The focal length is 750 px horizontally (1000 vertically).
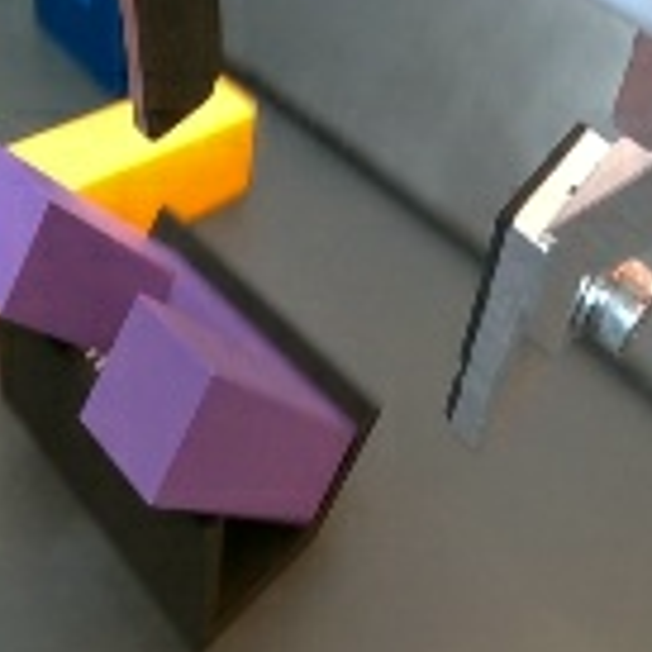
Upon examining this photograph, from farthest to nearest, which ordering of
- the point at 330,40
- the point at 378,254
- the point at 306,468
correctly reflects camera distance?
1. the point at 330,40
2. the point at 378,254
3. the point at 306,468

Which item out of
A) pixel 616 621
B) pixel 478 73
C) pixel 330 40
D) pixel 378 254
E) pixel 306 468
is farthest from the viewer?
pixel 330 40

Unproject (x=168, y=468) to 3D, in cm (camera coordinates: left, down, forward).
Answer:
(3.9, 2.6, 18.0)

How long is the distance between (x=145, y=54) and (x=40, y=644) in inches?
5.77

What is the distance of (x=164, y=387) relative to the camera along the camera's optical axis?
0.183 meters

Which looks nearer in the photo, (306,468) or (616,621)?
(306,468)

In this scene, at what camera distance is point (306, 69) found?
46.3 centimetres

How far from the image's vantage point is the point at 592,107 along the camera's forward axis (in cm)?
39.8

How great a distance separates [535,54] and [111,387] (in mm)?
304

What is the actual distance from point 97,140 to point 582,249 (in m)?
0.276

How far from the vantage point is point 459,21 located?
17.06 inches

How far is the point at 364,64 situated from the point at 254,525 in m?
0.256

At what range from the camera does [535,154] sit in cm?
40.2

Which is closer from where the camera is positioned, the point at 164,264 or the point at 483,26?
the point at 164,264

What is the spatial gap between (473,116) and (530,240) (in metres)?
0.318

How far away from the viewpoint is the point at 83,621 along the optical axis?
235 millimetres

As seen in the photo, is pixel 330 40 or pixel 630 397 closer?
pixel 630 397

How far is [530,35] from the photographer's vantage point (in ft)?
1.368

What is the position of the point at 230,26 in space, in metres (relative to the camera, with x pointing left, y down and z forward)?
(0.063, -0.146, 0.491)

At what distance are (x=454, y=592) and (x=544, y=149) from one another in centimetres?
20.2

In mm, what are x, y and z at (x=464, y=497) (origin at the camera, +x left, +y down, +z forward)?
(-55, 52, 302)

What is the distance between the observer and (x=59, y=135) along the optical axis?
33.9 cm

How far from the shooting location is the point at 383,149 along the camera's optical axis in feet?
1.425
